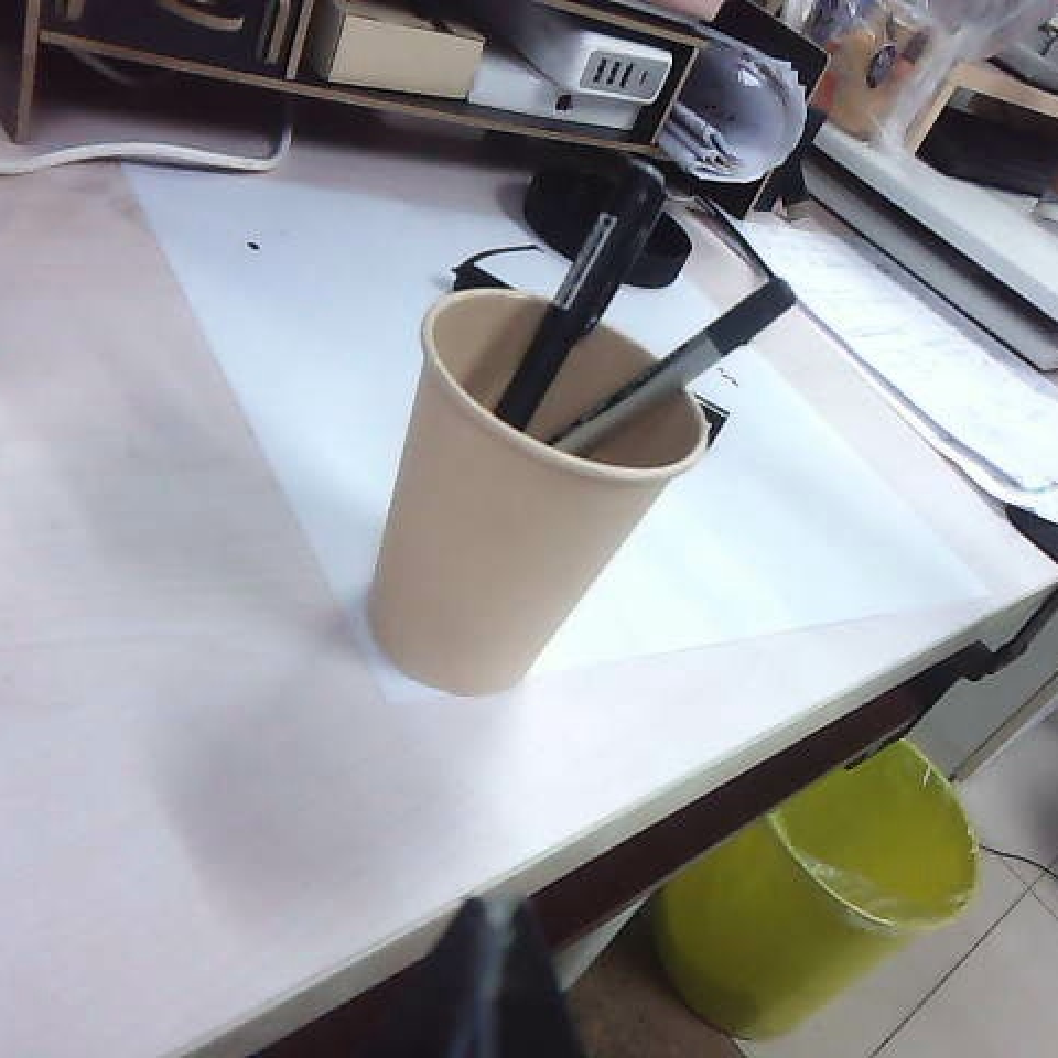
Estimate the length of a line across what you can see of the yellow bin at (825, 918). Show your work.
Real size: about 32.4 cm
Edge pixels: (677, 990), (960, 799)
Size in pixels = sqrt((960 - 677)^2 + (990 - 799)^2) = 341 px
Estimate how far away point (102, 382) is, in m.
0.318
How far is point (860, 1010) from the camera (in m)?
1.019
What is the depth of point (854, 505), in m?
0.467
